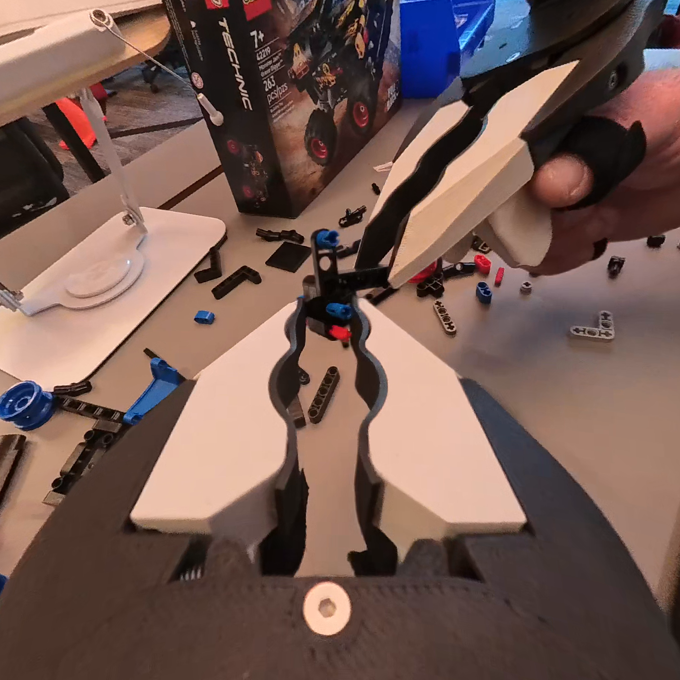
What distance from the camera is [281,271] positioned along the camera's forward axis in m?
0.337

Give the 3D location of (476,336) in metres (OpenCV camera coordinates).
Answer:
(0.091, -0.002, 0.259)

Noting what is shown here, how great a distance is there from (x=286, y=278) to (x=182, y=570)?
0.941 ft

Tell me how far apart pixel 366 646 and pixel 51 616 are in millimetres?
43

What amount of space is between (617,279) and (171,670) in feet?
1.051

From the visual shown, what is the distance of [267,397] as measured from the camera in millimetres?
88

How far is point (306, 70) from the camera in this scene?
0.332 metres

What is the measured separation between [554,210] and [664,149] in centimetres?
4.6

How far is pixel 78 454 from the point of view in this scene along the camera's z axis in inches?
9.43

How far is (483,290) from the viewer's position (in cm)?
27.4

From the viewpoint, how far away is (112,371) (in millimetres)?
292

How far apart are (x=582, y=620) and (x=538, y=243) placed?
5.89 inches

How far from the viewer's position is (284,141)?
33.7cm

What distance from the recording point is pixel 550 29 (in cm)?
16.1

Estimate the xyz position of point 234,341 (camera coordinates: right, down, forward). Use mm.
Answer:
(-82, 1, 291)

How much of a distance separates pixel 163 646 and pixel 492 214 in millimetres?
155

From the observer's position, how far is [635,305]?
25.4cm

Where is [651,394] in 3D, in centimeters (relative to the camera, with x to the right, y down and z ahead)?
(17.2, 3.0, 21.5)
